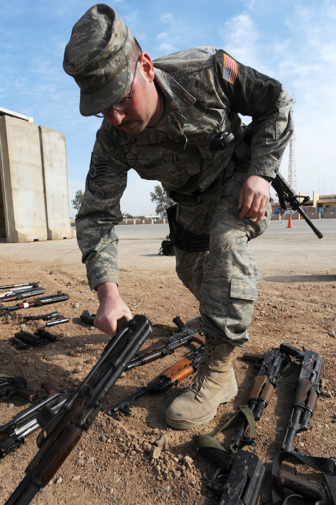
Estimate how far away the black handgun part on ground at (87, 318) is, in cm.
329.5
